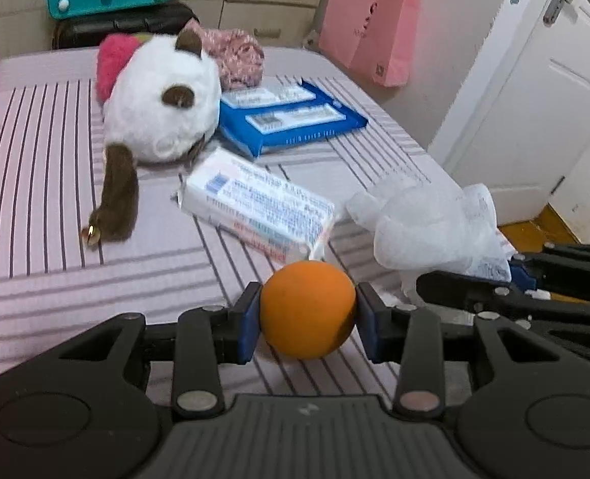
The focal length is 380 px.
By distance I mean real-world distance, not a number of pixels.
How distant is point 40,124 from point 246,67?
0.165 metres

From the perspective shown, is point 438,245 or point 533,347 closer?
point 533,347

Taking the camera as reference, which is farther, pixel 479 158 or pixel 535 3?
pixel 479 158

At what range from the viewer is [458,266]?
176 mm

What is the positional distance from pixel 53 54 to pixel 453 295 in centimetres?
38.8

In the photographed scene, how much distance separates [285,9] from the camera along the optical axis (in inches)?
41.56

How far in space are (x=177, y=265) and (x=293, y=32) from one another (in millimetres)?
1190

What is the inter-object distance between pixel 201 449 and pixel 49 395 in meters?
0.032

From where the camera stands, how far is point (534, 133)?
38.82 inches

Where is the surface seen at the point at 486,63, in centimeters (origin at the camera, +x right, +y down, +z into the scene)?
(42.7, -38.5, 69.9)

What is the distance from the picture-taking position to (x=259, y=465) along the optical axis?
0.048 meters

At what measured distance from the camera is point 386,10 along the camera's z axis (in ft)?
2.556

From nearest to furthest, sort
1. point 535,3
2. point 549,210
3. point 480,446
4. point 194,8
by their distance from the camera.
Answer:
point 480,446
point 535,3
point 194,8
point 549,210

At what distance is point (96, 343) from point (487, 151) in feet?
3.643

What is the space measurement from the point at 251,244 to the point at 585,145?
5.268 feet

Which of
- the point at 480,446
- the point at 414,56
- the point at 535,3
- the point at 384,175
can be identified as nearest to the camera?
the point at 480,446

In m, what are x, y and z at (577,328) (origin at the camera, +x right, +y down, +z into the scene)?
(0.108, 0.038, 0.114)

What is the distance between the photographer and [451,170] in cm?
98.1

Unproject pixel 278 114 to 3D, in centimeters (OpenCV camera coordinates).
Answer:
(-1.3, -9.3, 27.1)

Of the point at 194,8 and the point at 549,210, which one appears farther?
the point at 549,210

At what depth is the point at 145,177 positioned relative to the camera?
0.215 m

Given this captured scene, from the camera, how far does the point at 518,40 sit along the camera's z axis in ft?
2.194

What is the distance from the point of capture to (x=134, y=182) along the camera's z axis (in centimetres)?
19.4
